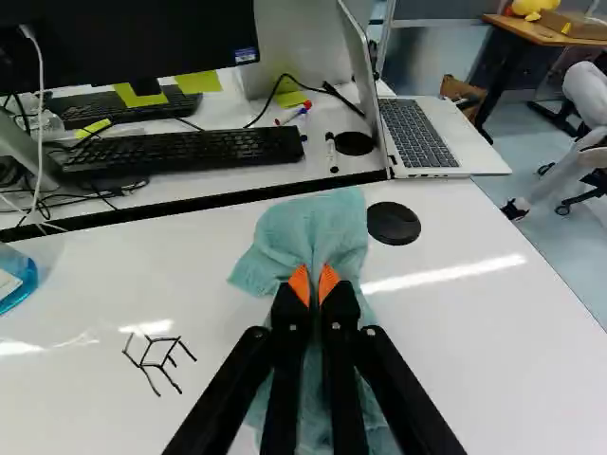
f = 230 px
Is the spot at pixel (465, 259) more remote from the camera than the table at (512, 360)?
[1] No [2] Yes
2
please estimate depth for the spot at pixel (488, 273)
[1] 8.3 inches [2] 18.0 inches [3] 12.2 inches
3
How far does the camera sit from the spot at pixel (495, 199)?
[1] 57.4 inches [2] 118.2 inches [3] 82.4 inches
1
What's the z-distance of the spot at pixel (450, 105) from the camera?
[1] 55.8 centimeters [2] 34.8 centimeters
1
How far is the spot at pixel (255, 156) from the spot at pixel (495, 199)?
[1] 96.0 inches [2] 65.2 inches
2
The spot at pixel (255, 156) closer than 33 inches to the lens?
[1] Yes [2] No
1
